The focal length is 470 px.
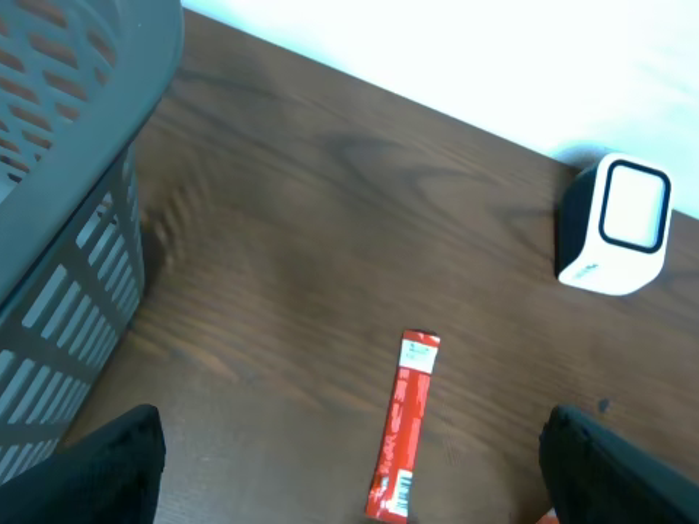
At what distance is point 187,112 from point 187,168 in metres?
0.06

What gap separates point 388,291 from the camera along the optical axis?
44.8 cm

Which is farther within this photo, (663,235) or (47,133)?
(663,235)

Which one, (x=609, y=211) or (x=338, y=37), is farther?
(x=338, y=37)

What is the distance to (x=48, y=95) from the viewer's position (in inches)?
9.90

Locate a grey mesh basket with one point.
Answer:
(0,173)

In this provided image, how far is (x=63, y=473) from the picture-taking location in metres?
0.07

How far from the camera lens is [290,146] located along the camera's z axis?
481 mm

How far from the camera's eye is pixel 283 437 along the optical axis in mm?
381

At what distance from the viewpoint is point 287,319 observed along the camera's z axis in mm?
416

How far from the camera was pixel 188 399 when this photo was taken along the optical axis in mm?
375

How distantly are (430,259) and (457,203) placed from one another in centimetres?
7.7

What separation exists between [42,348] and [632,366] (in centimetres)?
51.2

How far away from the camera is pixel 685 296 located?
0.53 metres

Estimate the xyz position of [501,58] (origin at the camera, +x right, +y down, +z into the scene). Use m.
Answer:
(0.151, -0.202, 0.466)

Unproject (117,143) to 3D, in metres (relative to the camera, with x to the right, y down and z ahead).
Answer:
(-0.069, -0.035, 0.141)

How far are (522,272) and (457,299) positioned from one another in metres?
0.08

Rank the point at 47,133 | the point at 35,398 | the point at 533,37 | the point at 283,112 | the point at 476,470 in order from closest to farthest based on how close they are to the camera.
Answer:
the point at 35,398, the point at 47,133, the point at 476,470, the point at 533,37, the point at 283,112
